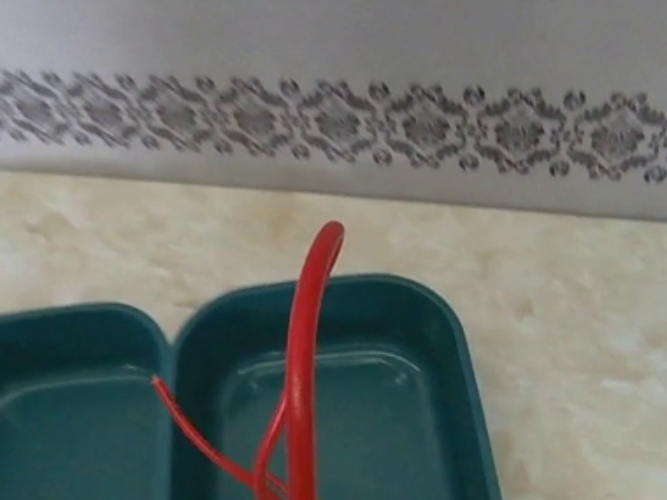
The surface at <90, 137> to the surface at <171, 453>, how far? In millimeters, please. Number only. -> 296
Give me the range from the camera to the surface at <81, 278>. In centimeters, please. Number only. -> 51.1
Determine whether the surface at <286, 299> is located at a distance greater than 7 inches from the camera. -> Yes
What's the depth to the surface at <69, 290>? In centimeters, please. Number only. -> 50.4
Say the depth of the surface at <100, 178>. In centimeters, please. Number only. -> 57.4
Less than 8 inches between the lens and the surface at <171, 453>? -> No
